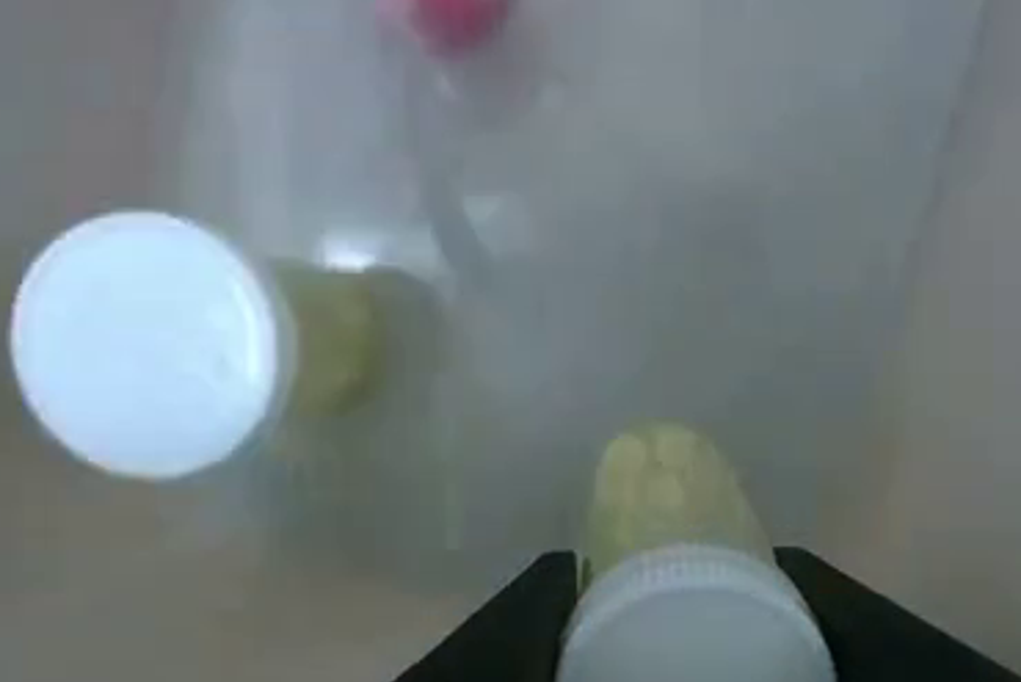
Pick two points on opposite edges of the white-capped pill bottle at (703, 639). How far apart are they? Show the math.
Physical span ≈ 2.4 cm
Edge pixels: (572, 616), (832, 662)
Span in the image = √((832 - 572)² + (662 - 616)²) = 264 px
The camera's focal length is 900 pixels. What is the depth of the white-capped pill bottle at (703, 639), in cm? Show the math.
Depth = focal length · physical span / span in the image = 900 · 2.4 / 264 = 8.2 cm
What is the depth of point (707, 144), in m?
0.151
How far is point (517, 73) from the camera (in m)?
0.150
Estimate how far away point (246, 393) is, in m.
0.098
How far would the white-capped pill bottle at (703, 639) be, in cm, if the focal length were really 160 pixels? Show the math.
Depth = focal length · physical span / span in the image = 160 · 2.4 / 264 = 1.5 cm
